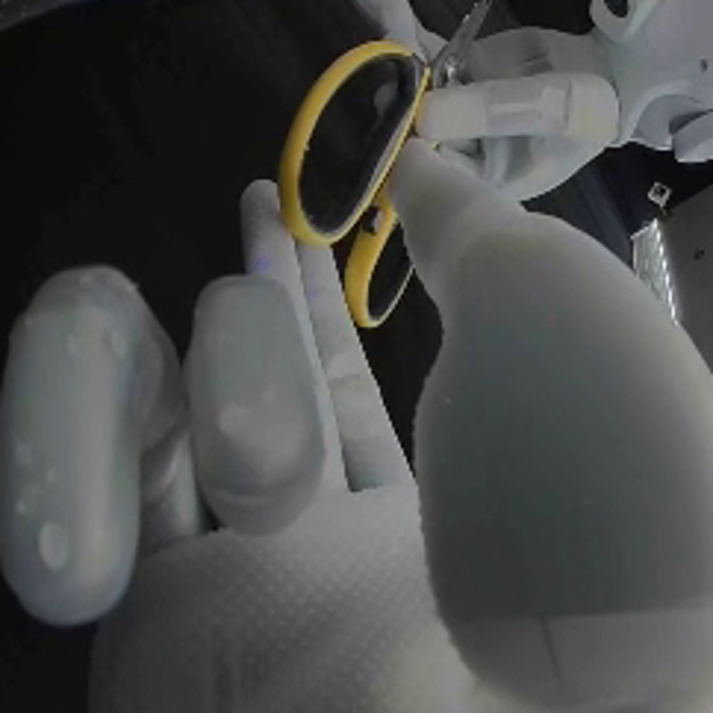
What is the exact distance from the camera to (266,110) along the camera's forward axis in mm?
625

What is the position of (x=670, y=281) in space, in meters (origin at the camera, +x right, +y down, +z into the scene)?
(1.874, -0.328, 1.869)

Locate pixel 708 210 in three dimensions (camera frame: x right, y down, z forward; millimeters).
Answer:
(2254, -719, 1812)

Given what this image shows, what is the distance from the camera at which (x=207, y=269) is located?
509 mm

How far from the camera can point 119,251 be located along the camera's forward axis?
434 mm

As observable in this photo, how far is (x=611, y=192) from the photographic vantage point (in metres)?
2.38

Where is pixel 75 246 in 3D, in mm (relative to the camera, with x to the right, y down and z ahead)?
(-329, -91, 396)

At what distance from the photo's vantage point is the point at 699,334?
1500mm

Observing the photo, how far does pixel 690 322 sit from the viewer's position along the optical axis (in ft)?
5.22

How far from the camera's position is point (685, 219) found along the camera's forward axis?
6.541 ft

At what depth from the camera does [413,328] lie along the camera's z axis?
755 mm

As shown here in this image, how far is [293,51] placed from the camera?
68.6 cm
